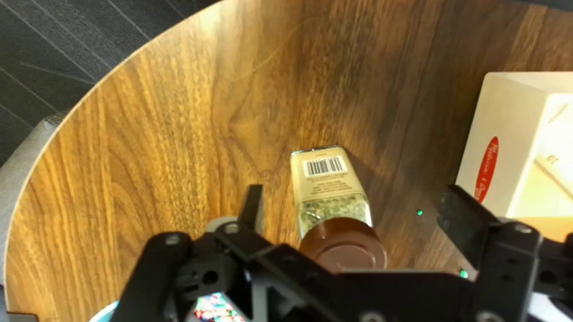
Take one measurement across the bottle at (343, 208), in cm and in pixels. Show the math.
Real size: about 4.1 cm
Edges: (296, 213), (369, 206)
Size in the image = sqrt((369 - 296)^2 + (213 - 206)^2) = 73 px
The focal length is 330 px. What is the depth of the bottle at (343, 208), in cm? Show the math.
Distance from the camera = focal length * real size / size in the image = 330 * 4.1 / 73 = 18.5 cm
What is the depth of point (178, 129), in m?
0.24
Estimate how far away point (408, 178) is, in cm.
27.3
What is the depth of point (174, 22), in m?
1.17
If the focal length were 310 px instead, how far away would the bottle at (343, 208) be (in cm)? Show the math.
Distance from the camera = focal length * real size / size in the image = 310 * 4.1 / 73 = 17.4 cm
